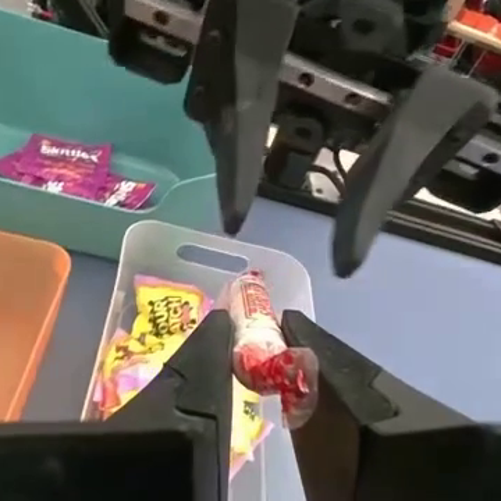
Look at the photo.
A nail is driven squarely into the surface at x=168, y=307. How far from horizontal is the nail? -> 59 deg
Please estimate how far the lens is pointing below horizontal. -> 41 deg
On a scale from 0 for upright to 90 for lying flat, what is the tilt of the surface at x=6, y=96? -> 6 deg
